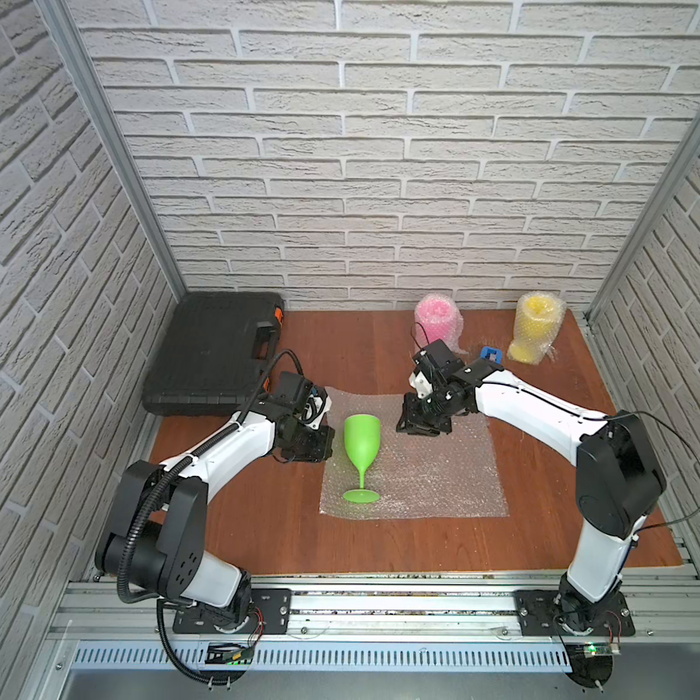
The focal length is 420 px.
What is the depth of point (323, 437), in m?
0.798
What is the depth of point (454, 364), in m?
0.727
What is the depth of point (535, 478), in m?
0.928
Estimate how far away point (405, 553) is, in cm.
82.3
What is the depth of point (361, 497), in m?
0.860
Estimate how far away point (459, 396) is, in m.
0.660
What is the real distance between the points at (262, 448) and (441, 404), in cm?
31.4
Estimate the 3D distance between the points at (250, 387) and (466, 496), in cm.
53.8
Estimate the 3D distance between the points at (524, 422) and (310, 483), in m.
0.510
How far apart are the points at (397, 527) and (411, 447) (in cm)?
17.7
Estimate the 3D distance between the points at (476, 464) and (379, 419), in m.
0.237
